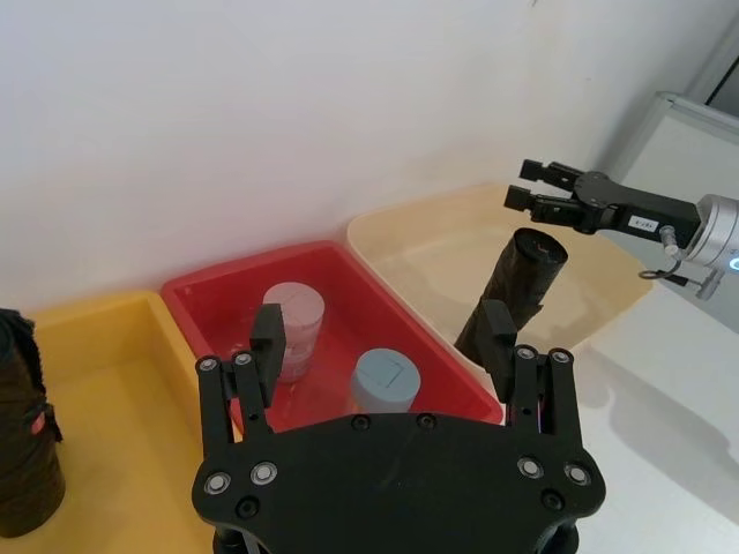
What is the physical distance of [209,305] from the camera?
0.410 meters

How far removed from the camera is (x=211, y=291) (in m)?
0.404

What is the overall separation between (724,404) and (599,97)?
50.6cm

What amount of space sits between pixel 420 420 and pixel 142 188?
28.1 cm

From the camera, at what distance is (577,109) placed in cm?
73.0

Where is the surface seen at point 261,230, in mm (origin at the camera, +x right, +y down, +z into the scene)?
(-99, -45, 422)

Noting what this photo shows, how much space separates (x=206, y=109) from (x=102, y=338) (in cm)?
19.6

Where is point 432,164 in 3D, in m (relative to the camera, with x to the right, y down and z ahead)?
(0.078, -0.139, 0.553)

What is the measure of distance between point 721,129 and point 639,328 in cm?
51.4

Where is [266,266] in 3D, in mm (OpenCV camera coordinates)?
(-97, -12, 432)

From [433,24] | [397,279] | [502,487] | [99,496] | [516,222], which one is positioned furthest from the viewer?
[516,222]

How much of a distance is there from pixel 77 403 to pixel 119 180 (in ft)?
0.581

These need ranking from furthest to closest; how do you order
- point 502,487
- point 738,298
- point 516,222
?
point 738,298, point 516,222, point 502,487

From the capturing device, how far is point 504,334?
0.159 meters

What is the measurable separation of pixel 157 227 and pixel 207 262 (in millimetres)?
65

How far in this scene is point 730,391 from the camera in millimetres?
616

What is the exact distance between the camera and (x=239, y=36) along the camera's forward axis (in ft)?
0.990

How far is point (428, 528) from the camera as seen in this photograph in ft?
0.305

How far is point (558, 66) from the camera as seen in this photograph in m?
0.607

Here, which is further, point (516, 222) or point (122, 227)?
point (516, 222)

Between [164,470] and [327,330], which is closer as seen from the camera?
[164,470]

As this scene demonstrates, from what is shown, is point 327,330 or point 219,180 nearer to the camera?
point 219,180

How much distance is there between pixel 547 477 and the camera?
10.3 centimetres
